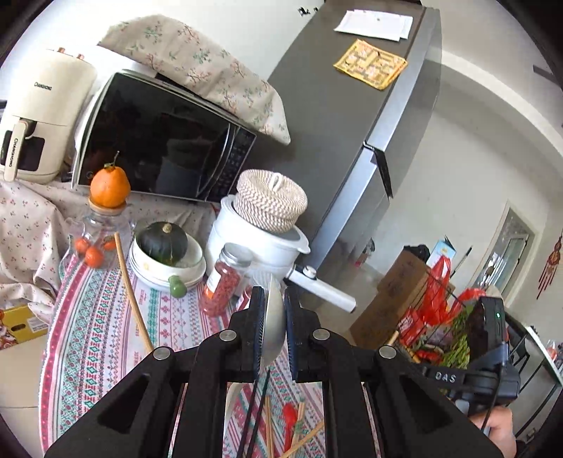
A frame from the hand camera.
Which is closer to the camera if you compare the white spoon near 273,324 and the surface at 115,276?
white spoon near 273,324
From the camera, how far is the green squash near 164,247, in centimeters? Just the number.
37.3
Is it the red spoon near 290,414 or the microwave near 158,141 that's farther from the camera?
microwave
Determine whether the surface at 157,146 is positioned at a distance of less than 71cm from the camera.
Yes
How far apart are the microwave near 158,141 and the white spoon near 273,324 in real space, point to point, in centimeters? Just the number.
48.4
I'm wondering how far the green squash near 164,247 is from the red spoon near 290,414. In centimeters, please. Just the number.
37.8
